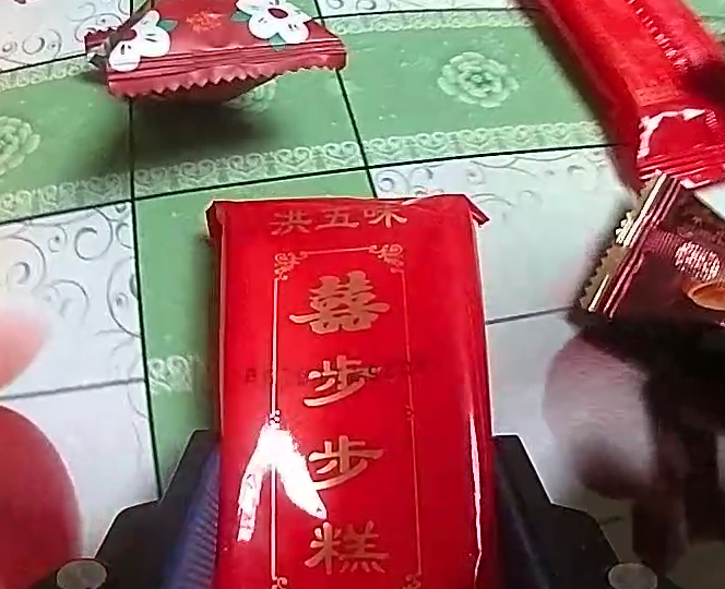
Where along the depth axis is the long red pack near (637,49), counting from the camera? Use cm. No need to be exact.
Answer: 18 cm
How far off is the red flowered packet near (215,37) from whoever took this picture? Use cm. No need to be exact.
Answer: 14 cm
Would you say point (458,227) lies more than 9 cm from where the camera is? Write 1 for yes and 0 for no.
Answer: 1
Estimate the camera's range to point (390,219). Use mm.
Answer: 133 mm
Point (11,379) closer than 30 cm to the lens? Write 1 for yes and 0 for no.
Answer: 1
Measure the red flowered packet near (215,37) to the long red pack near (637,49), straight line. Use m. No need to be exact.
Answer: 0.12 m
